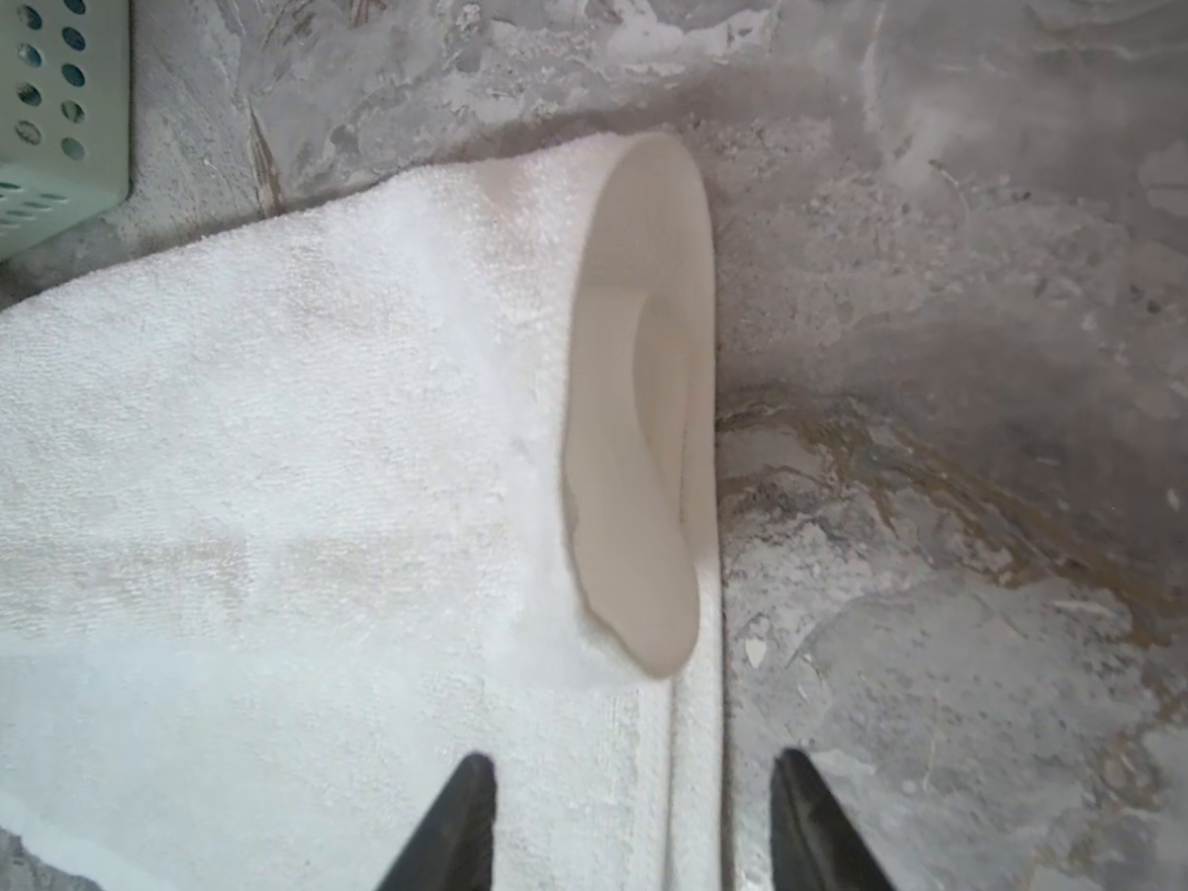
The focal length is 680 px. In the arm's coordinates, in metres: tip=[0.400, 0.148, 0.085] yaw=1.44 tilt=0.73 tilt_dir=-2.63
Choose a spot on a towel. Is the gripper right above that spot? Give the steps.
Towel: at (302, 493)
Spot straight below the gripper: (625, 790)
Gap right in the picture ≈ -0.134 m
Gap up in the picture ≈ 0.036 m
Picture right, in the arm's axes = (cos(yaw), sin(yaw)) = (cos(1.44), sin(1.44)) = (0.130, 0.991)
Picture up, in the arm's axes = (-sin(yaw), cos(yaw)) = (-0.991, 0.130)
Move = gap right × picture right + gap up × picture up = -0.134 × (0.130, 0.991) + 0.036 × (-0.991, 0.130) = (-0.053, -0.128) m
New position = tip + move = (0.400, 0.148) + (-0.053, -0.128) = (0.347, 0.020) m
Distance to move = √((-0.053)² + (-0.128)²) = 0.139 m
Lined up (within 0.02 m)? 0.139 ≥ 0.02, so no
